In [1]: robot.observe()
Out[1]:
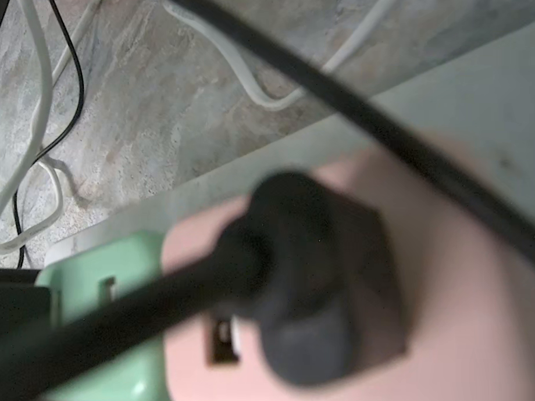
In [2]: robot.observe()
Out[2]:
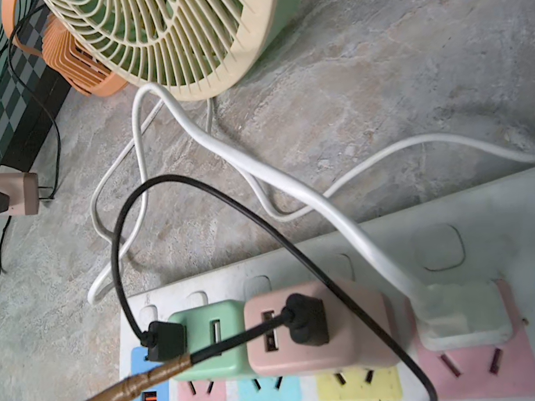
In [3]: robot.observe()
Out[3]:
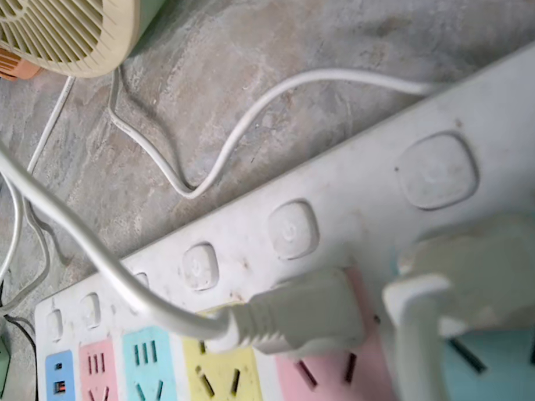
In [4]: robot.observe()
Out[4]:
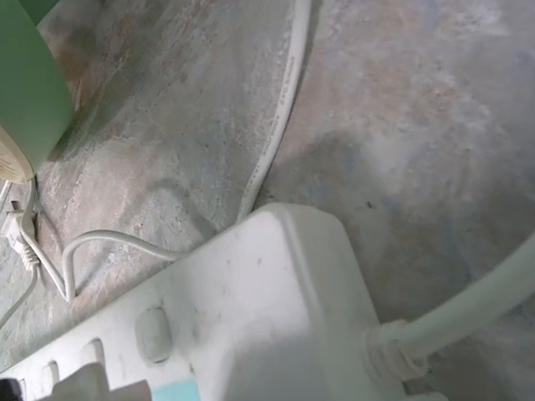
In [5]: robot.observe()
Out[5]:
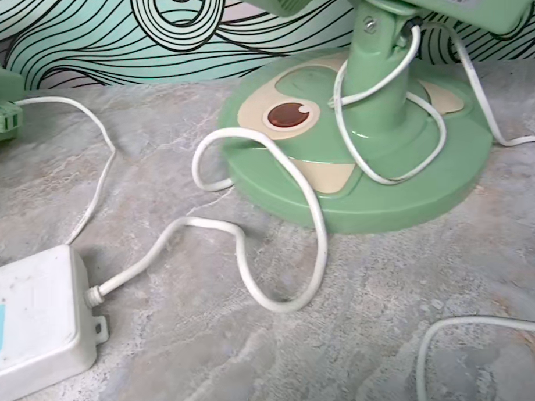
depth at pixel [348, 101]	293 mm
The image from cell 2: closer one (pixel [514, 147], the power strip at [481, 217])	the power strip at [481, 217]
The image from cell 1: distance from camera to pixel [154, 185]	183 mm
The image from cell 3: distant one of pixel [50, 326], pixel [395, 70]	pixel [50, 326]
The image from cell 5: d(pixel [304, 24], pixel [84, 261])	323 mm
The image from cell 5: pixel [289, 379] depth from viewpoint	225 mm
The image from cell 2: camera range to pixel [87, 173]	390 mm
